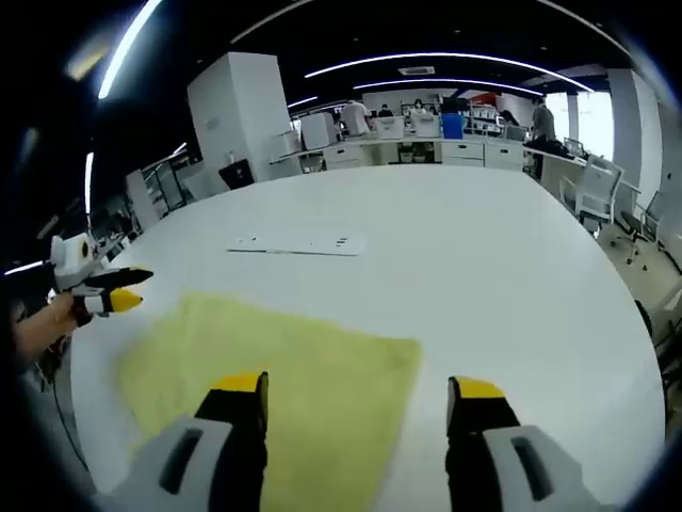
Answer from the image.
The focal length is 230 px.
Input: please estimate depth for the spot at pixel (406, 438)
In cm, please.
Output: 12.2 cm, roughly.
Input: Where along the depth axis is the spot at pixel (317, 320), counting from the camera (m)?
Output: I'd say 0.229 m.
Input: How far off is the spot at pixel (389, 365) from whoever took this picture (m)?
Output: 0.170 m or so.
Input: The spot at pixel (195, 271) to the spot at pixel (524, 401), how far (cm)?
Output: I get 54.4 cm.
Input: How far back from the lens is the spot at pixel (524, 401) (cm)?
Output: Roughly 11.5 cm.
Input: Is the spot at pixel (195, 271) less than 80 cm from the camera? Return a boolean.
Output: True
